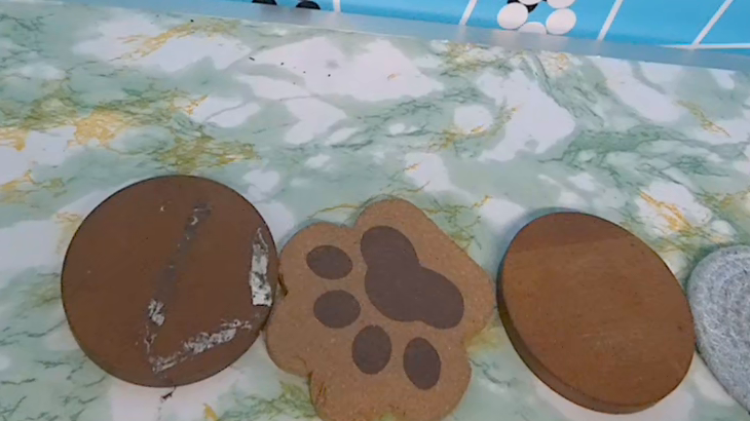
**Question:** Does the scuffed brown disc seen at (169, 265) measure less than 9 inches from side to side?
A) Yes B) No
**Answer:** A)

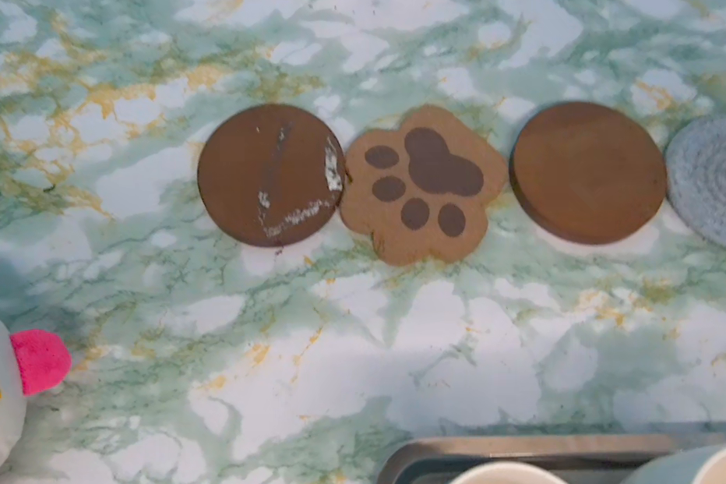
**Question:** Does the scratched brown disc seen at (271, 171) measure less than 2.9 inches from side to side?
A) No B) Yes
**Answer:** A)

